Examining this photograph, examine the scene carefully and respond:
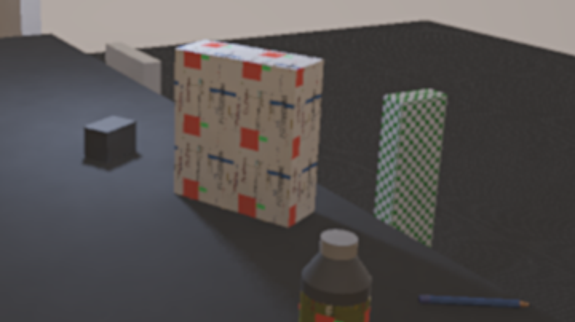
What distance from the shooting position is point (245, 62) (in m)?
0.971

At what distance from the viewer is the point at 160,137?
128.9 cm

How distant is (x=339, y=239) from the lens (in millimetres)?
705

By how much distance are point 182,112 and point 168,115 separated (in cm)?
37.0

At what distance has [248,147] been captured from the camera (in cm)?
100.1

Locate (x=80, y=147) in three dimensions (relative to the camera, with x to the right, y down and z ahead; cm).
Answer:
(-30.9, -2.0, 122.9)

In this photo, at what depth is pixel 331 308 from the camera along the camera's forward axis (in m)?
0.700

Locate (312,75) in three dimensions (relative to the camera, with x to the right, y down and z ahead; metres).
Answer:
(0.028, -0.099, 0.974)

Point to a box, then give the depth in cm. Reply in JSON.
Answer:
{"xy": [109, 139], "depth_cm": 116.4}

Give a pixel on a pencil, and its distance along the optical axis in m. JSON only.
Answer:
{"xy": [471, 302], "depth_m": 0.856}

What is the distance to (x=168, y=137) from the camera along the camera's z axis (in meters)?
1.291

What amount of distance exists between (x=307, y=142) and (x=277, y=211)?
3.50 inches

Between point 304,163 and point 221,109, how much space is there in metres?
0.118

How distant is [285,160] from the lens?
0.979 meters

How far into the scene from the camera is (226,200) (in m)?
1.041
